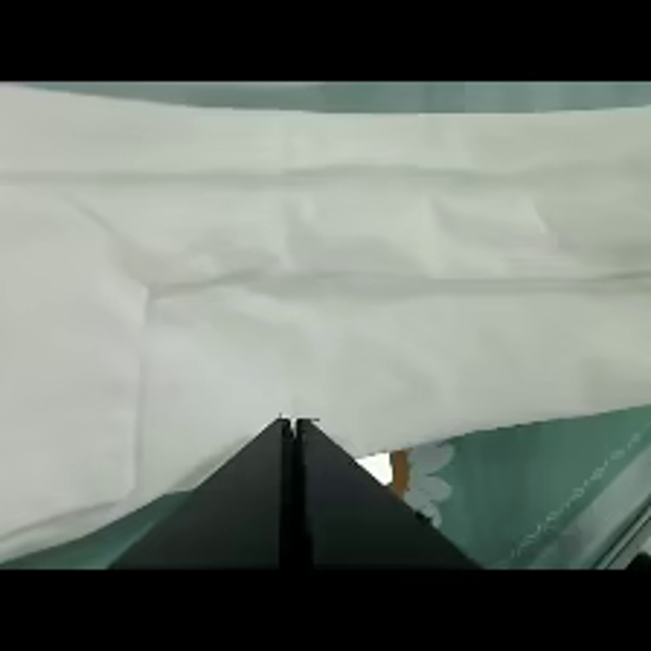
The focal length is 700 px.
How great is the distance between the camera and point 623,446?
1.929 feet

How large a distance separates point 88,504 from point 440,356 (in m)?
0.222

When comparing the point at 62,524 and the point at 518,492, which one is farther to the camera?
the point at 518,492

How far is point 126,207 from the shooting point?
0.278m

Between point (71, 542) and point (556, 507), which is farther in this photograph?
point (556, 507)

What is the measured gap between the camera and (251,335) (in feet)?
1.057

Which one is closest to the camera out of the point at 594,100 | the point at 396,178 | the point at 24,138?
the point at 24,138

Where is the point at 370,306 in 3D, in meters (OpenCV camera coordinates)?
(0.036, -0.016, 0.375)

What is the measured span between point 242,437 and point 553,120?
1.079ft

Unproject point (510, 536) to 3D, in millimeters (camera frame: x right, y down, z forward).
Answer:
(142, 138, 481)

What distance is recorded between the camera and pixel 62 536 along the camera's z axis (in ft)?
0.877

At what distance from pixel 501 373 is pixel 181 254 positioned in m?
0.246

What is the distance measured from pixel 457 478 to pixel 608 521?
0.214 meters

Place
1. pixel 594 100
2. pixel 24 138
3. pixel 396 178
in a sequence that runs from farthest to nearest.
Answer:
pixel 594 100 > pixel 396 178 > pixel 24 138

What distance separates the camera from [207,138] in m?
0.302

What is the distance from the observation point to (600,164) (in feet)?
1.737

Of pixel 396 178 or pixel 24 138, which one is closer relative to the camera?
pixel 24 138

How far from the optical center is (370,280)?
37.4cm

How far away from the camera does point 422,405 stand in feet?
1.328

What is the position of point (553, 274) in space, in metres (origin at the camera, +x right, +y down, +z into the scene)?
(0.174, -0.043, 0.486)

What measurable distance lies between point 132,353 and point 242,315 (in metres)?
0.057

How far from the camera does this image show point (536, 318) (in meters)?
0.476

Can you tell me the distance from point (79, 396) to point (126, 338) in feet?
0.096
